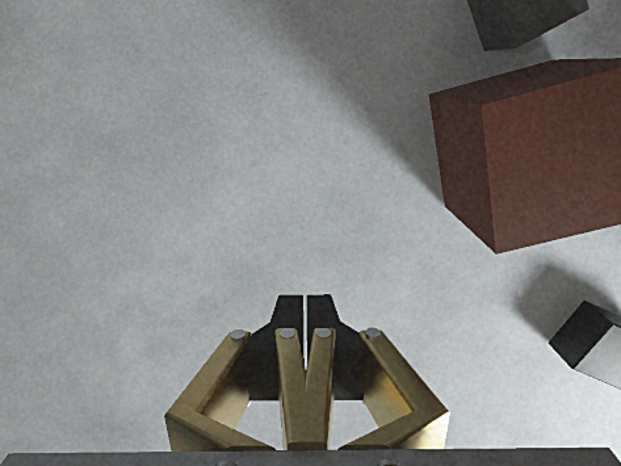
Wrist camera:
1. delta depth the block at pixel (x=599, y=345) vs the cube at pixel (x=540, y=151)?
The block at pixel (x=599, y=345) is farther by 7.4 centimeters.
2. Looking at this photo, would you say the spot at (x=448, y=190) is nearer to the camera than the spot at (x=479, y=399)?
yep
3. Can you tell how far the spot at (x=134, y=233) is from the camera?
Estimated at 20.6 centimeters.
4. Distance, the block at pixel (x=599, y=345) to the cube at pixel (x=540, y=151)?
It's about 13.4 centimeters.
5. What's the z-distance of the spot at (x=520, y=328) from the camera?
The spot at (x=520, y=328) sits about 23.8 centimeters away.
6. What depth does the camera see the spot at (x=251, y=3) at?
Around 16.9 centimeters.
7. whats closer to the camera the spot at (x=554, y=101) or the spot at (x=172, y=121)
The spot at (x=554, y=101), I think.
